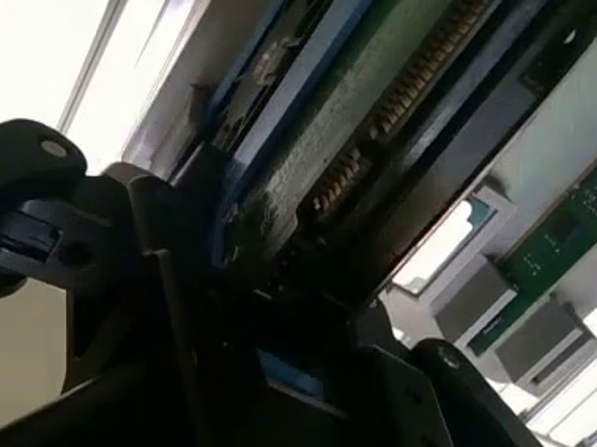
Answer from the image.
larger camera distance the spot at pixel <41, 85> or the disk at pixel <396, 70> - The spot at pixel <41, 85>
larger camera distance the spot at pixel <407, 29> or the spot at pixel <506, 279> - The spot at pixel <506, 279>
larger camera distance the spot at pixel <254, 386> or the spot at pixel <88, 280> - The spot at pixel <88, 280>
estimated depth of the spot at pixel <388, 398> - 9.4 centimetres
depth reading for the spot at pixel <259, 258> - 11.1 centimetres
